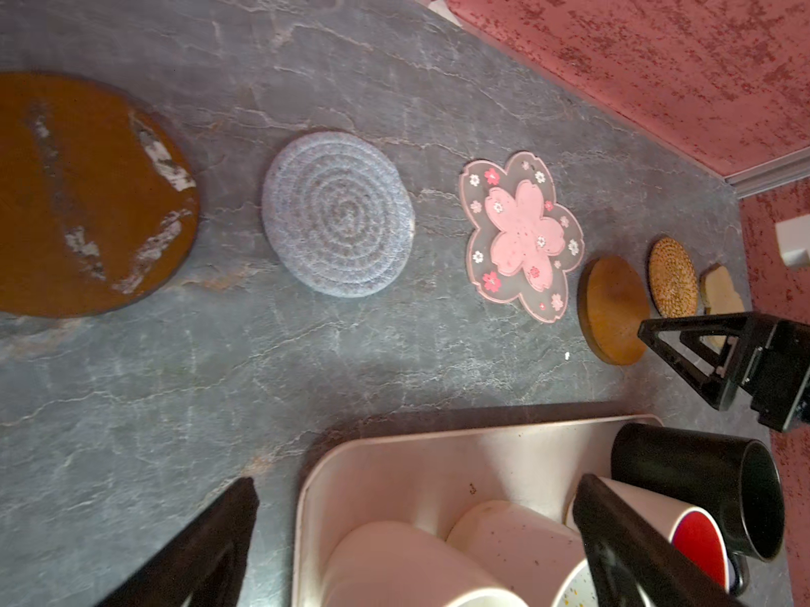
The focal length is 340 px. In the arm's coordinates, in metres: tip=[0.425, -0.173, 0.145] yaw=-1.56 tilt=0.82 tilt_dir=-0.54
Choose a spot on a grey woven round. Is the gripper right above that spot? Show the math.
Grey woven round: pixel (339, 220)
Going straight down, the gripper lands at: (311, 430)
Error right in the picture ≈ 0.010 m
Error up in the picture ≈ 0.126 m
Picture right, in the arm's axes = (cos(yaw), sin(yaw)) = (cos(-1.56), sin(-1.56)) = (0.011, -1.000)
Picture up, in the arm's axes = (-sin(yaw), cos(yaw)) = (1.000, 0.011)
Move = error right × picture right + error up × picture up = 0.010 × (0.011, -1.000) + 0.126 × (1.000, 0.011) = (0.126, -0.009) m
Target = tip + move = (0.425, -0.173) + (0.126, -0.009) = (0.551, -0.182) m
Distance to move = √(0.126² + (-0.009)²) = 0.126 m
Lined up (within 0.02 m)? 0.126 ≥ 0.02, so no
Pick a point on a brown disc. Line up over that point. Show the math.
Brown disc: pixel (66, 222)
Going straight down, the gripper lands at: (311, 430)
Error right in the picture ≈ -0.119 m
Error up in the picture ≈ 0.097 m
Picture right, in the arm's axes = (cos(yaw), sin(yaw)) = (cos(-1.56), sin(-1.56)) = (0.011, -1.000)
Picture up, in the arm's axes = (-sin(yaw), cos(yaw)) = (1.000, 0.011)
Move = error right × picture right + error up × picture up = -0.119 × (0.011, -1.000) + 0.097 × (1.000, 0.011) = (0.096, 0.120) m
Target = tip + move = (0.425, -0.173) + (0.096, 0.120) = (0.521, -0.053) m
Distance to move = √(0.096² + 0.120²) = 0.154 m
Lined up already (within 0.02 m)? 0.154 ≥ 0.02, so no
